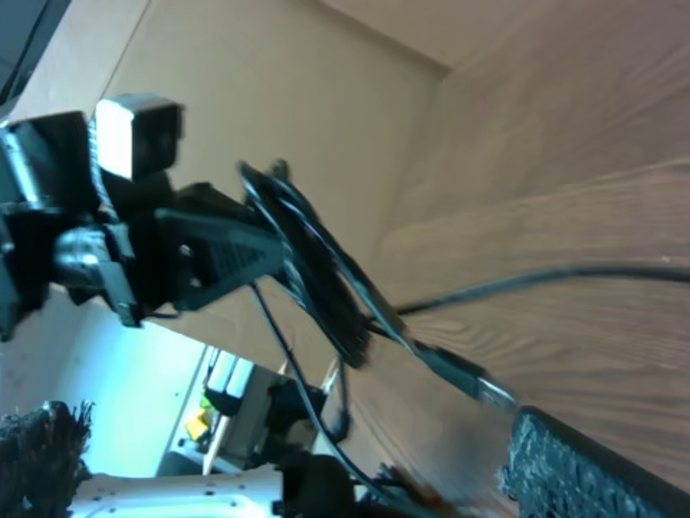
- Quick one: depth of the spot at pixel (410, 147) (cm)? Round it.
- 109 centimeters
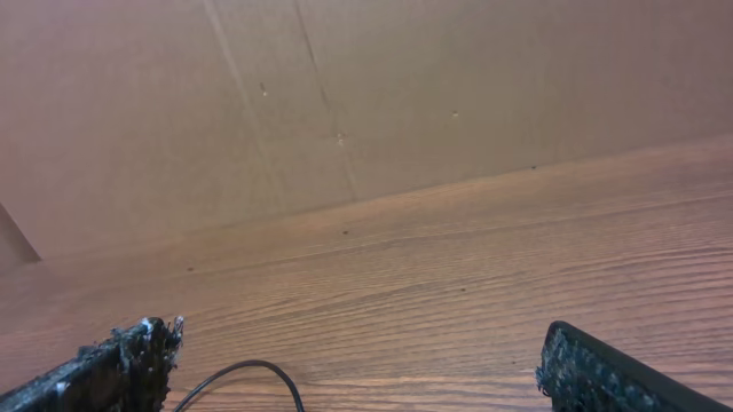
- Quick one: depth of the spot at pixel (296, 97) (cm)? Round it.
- 61 centimeters
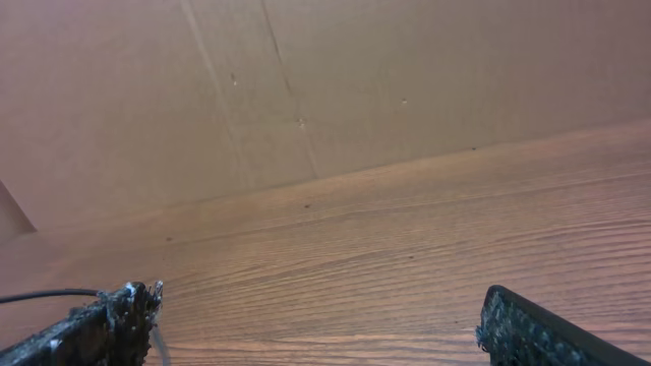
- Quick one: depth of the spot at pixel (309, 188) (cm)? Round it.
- 63 centimeters
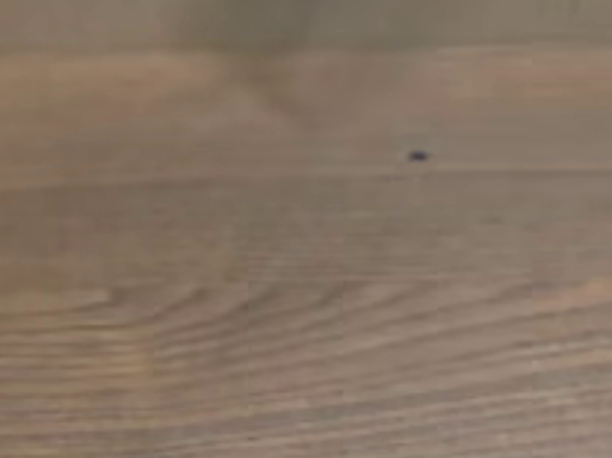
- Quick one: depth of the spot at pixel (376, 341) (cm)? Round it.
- 37 centimeters
